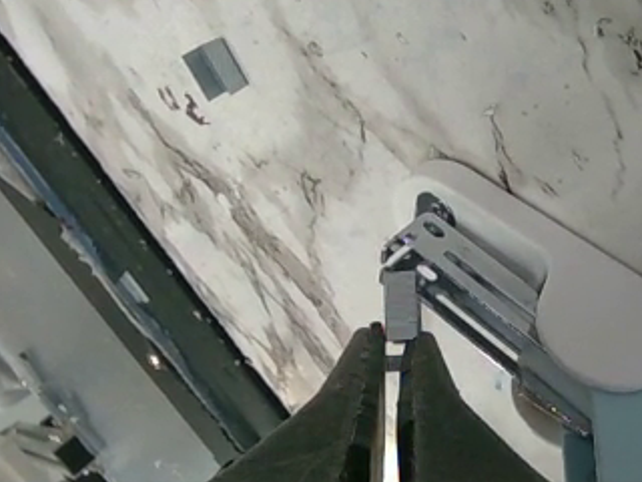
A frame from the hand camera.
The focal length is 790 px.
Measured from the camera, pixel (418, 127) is 6.4 in away.
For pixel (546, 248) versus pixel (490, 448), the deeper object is pixel (546, 248).
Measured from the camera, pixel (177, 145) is 9.9 in away.
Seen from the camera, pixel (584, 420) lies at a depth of 5.4 in.
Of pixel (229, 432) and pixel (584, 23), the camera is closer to pixel (584, 23).
